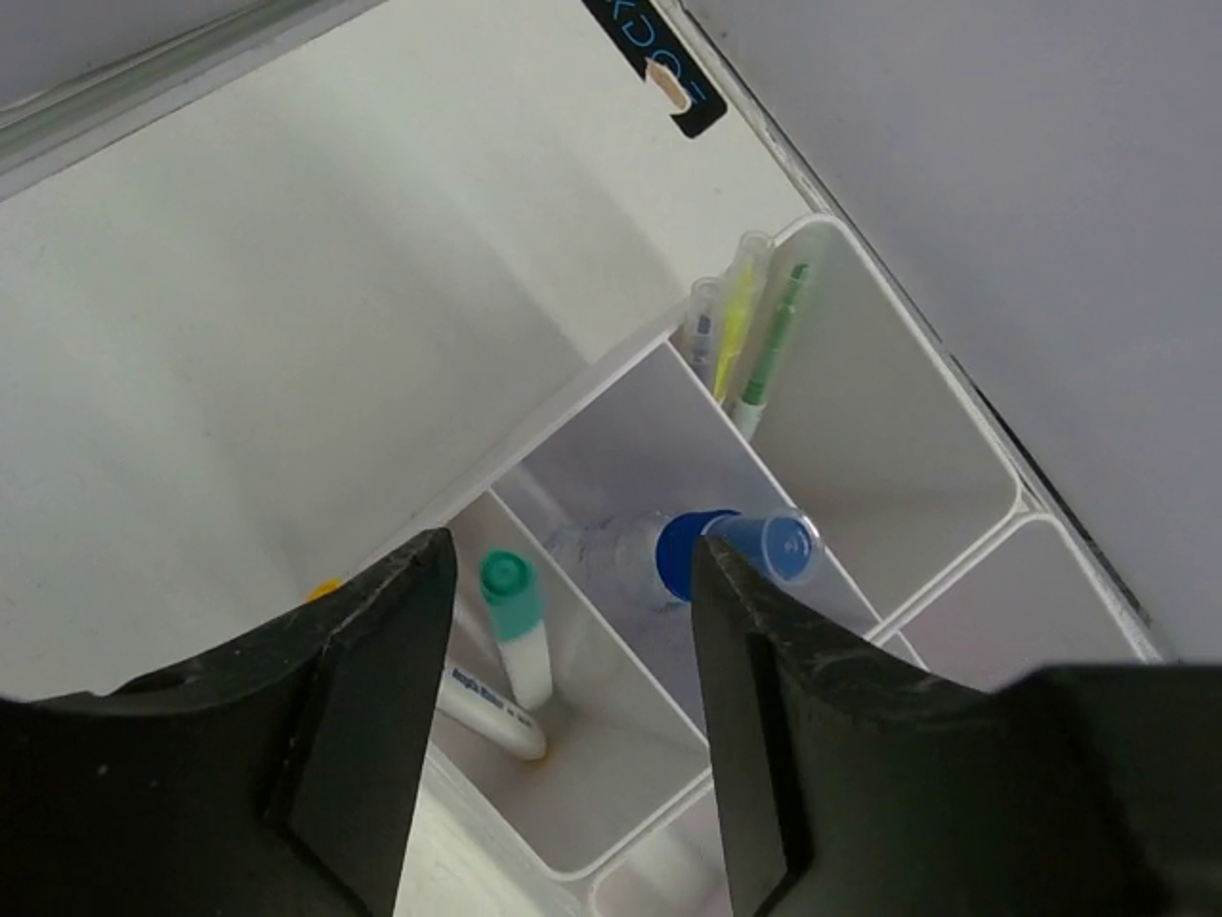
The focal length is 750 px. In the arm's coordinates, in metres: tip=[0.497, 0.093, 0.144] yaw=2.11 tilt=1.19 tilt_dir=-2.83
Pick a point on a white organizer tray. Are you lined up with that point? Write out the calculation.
White organizer tray: at (898, 411)
Where the gripper would land if it went straight down: (514, 564)
Gap right in the image: about 0.100 m
Gap up in the image: about 0.044 m
Image right, in the arm's axes = (cos(yaw), sin(yaw)) = (cos(2.11), sin(2.11)) = (-0.513, 0.858)
Image up, in the arm's axes = (-sin(yaw), cos(yaw)) = (-0.858, -0.513)
Move = gap right * image right + gap up * image up = 0.100 * (-0.513, 0.858) + 0.044 * (-0.858, -0.513) = (-0.089, 0.063) m
Target = tip + move = (0.497, 0.093) + (-0.089, 0.063) = (0.408, 0.156) m
Distance to move = sqrt((-0.089)^2 + 0.063^2) = 0.109 m
Lined up (within 0.02 m)? 0.109 >= 0.02, so no
